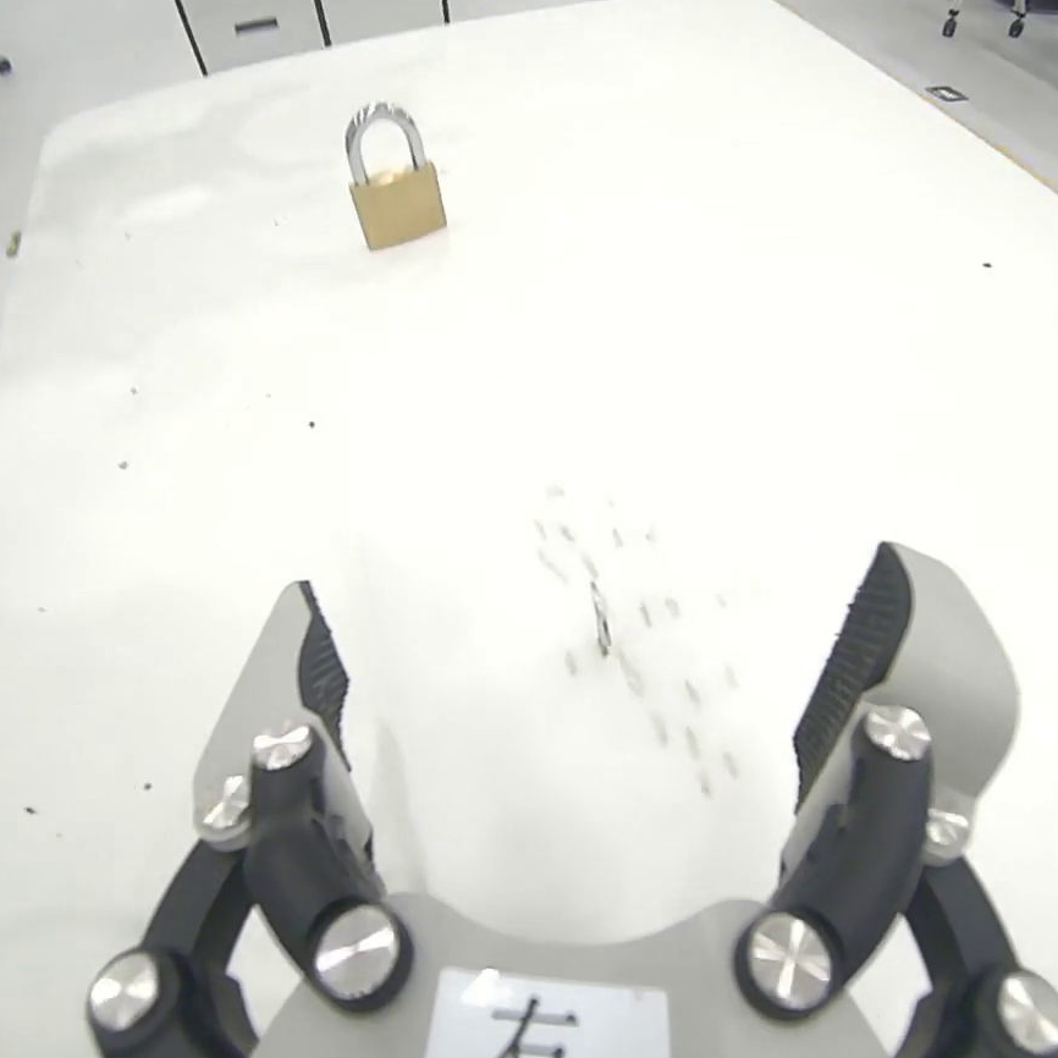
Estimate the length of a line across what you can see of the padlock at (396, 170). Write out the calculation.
Actual span ≈ 4.1 cm
Endpoints: (351, 184), (428, 161)
Span in the image = √((428 - 351)² + (184 - 161)²) = 80 px
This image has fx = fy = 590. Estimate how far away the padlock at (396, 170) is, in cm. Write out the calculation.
Distance from the camera = focal length × actual span / span in the image = 590 × 4.1 / 80 = 30.2 cm
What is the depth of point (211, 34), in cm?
140.5
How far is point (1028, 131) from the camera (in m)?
1.798
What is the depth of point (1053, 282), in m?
0.287
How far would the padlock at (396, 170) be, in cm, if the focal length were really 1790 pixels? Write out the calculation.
Distance from the camera = focal length × actual span / span in the image = 1790 × 4.1 / 80 = 91.7 cm
